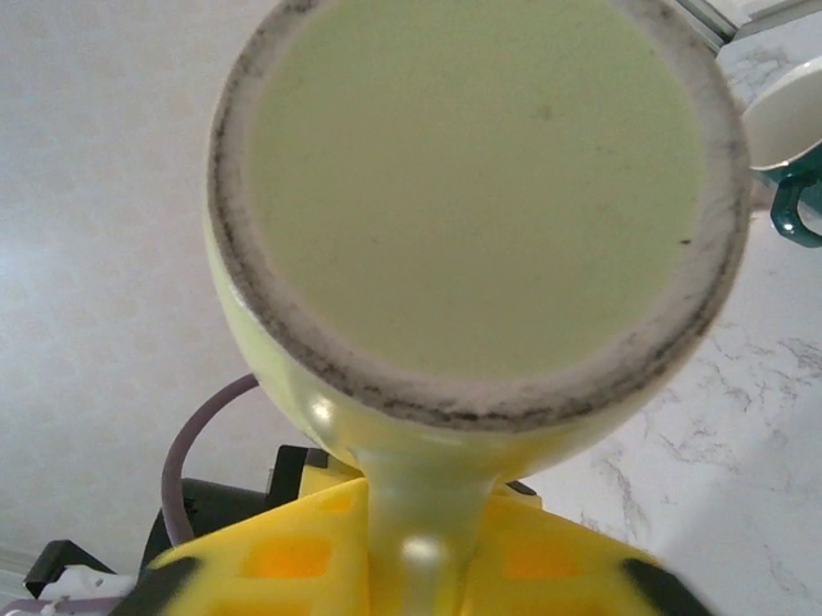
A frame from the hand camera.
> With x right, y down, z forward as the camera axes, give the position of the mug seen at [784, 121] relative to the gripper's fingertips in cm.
(25.4, -16.7, 24.9)
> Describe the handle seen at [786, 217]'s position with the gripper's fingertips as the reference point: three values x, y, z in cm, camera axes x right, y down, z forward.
(23.9, -9.6, 22.6)
